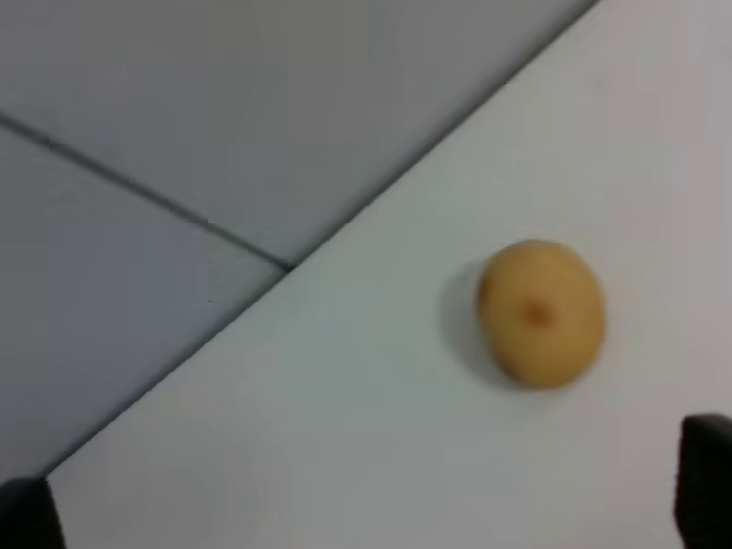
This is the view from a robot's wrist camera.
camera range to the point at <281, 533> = 442mm
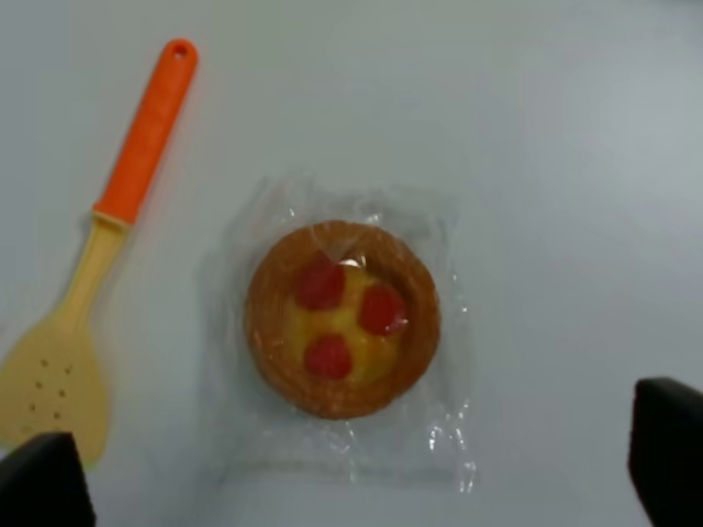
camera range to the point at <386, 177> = 284mm
